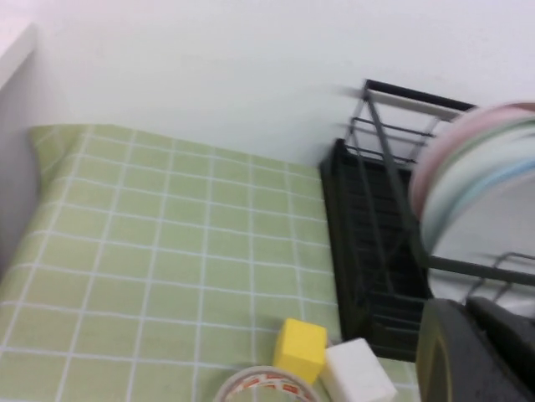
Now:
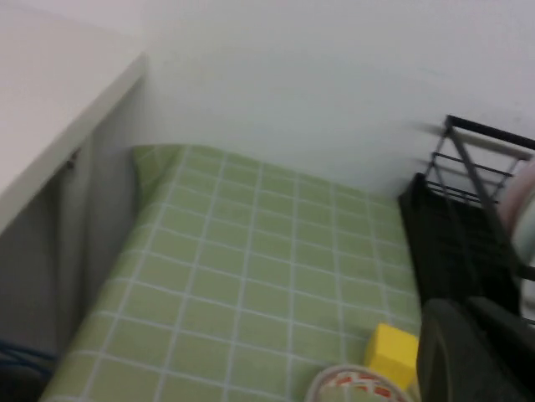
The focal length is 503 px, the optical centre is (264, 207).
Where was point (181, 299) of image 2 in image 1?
[78, 315]
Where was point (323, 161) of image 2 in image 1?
[238, 133]
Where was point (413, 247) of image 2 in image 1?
[331, 221]
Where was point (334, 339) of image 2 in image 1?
[245, 338]
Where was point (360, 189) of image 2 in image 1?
[280, 159]
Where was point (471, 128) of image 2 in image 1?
[388, 90]
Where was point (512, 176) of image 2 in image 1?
[432, 136]
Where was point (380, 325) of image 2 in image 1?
[289, 320]
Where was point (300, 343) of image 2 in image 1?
[208, 348]
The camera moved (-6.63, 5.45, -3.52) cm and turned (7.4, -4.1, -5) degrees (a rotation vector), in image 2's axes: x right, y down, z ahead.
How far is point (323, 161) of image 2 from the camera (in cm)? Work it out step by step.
In image 1: (238, 133)
Lens distortion: small
Corrected for the turn = (238, 133) rotated by (-7.4, 4.1, 5) degrees = (278, 198)
Disparity in x = 278 − 323 = -45 px
Pixels from centre = 278 − 264 = 14 px
Depth = (focal length × move right − pixels from centre × move ahead) ÷ disparity = (503 × (-6.63) − 14 × (-3.52)) ÷ (-45) = (-3334.89 − (-49.28)) ÷ (-45) = -3285.61 ÷ (-45) = 73.0 cm
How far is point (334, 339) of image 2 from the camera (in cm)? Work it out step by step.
In image 1: (245, 338)
Lens distortion: small
Corrected for the turn = (245, 338) rotated by (-7.4, 4.1, 5) degrees = (266, 409)
Disparity in y = 409 − 339 = 70 px
Pixels from centre = 409 − 207 = 202 px
Depth = (focal length × move down − pixels from centre × move ahead) ÷ disparity = (503 × 5.45 − 202 × (-3.52)) ÷ 70 = (2741.35 − (-711.04)) ÷ 70 = 3452.39 ÷ 70 = 49.3 cm
